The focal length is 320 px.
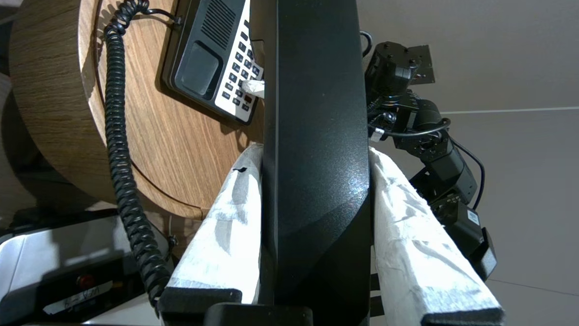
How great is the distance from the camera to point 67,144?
0.336 metres

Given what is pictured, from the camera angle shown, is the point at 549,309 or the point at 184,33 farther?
the point at 549,309

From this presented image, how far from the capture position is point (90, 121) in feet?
0.996

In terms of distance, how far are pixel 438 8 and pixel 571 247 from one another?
0.645m

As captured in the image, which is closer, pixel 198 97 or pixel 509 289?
pixel 198 97

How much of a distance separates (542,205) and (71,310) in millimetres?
1074

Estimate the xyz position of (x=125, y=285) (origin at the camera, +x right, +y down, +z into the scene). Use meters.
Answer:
(-0.349, 0.261, 0.658)

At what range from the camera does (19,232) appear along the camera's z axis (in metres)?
0.501

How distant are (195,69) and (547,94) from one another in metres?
0.890

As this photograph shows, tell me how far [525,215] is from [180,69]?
0.886 metres

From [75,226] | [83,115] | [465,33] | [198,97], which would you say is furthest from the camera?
[465,33]

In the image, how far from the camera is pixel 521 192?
0.824 meters

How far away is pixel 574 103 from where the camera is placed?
0.831 meters

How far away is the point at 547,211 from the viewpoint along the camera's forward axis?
31.18 inches

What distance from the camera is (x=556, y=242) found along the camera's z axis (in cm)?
77.5

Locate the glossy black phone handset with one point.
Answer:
[313,114]

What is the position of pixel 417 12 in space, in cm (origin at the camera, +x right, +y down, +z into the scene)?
(26.6, -31.2, 66.9)

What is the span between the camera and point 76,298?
574mm
